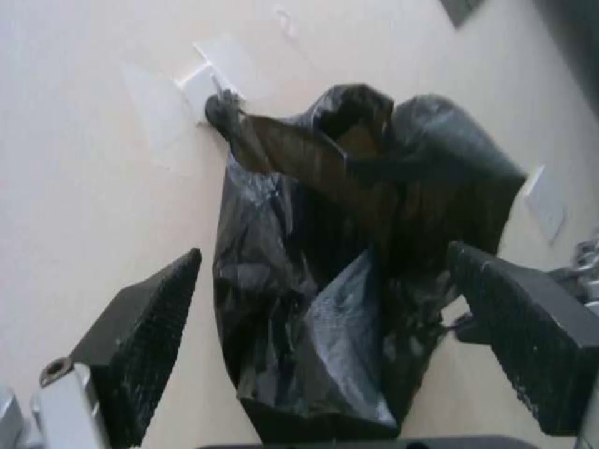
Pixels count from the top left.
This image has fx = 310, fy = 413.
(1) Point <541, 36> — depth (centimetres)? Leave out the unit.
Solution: 54.6
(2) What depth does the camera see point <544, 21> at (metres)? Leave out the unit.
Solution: 0.526
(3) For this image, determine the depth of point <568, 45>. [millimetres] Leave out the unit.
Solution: 546
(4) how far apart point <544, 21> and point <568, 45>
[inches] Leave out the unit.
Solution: 2.6
